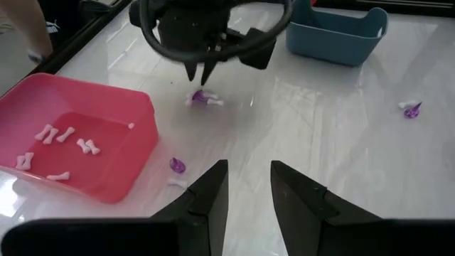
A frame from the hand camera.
[request] Suppose a robot must pull the blue bin seen at (337, 38), not push it, so it lines up with the image centre. Which side of the blue bin seen at (337, 38) should the gripper hold, left or right?
[reply] left
[request] To centre the pink bin seen at (64, 102) by extending the frame, which side should I extend, left or right?
[reply] left
[request] Left or right: which direction should I push the blue bin seen at (337, 38) to widen its gap from the photo's centre line?
[reply] right
